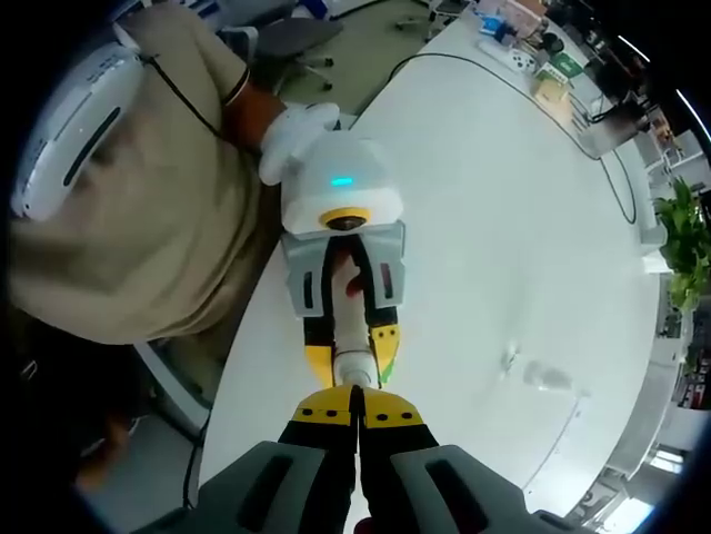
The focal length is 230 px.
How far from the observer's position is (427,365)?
23.8cm

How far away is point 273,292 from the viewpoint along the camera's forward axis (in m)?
0.228

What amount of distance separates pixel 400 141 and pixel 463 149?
9.1 centimetres

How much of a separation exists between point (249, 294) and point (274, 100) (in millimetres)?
275

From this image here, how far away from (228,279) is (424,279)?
22.1cm

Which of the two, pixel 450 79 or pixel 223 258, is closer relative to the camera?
pixel 223 258

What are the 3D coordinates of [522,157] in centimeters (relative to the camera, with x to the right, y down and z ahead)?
(25.4, -18.8, 28.2)

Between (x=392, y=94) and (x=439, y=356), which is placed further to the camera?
(x=392, y=94)

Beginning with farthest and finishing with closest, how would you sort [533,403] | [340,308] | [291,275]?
[533,403]
[340,308]
[291,275]

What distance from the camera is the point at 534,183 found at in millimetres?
280

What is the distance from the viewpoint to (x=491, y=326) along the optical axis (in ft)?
0.819

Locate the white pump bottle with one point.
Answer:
(347,334)

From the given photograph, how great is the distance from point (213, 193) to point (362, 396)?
25.8cm

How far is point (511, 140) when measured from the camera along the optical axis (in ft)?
0.928

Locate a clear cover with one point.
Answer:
(543, 377)

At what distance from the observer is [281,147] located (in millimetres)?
103

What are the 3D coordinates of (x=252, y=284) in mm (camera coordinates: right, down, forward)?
(-130, 11, 253)

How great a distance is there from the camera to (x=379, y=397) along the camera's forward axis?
92 millimetres

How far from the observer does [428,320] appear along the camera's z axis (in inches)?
9.53

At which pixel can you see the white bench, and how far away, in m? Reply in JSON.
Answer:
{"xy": [500, 223], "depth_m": 0.263}
